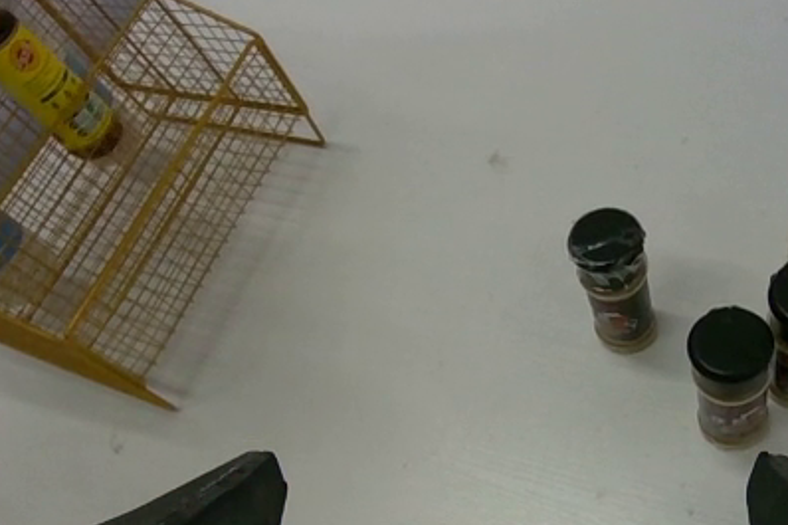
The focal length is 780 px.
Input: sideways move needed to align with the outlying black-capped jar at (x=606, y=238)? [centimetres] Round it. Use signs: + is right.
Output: +5
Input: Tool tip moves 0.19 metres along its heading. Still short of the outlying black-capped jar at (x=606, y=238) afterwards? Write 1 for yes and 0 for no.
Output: 1
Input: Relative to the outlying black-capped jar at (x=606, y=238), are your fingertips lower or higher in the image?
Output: lower
